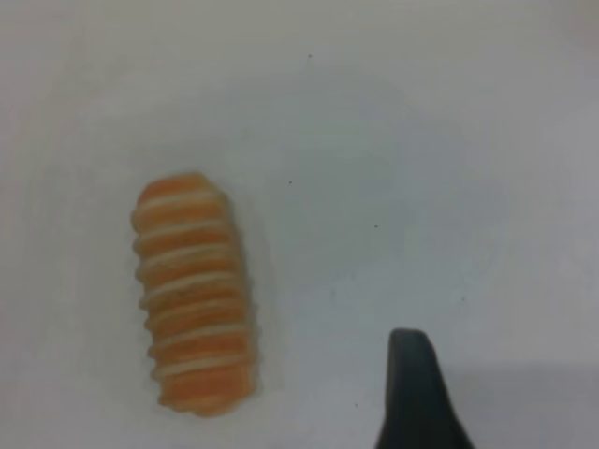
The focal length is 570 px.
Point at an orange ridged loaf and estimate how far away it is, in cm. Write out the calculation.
Location: (196, 295)
Edges: (178, 174), (210, 416)
Span in the image = sqrt((210 - 178)^2 + (416 - 174)^2) = 244 px
Real span ≈ 14.8 cm
Depth = focal length * real span / span in the image = 570 * 14.8 / 244 = 34.6 cm
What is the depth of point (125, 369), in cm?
35.8
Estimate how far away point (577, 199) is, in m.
0.345
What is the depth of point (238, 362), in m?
0.314
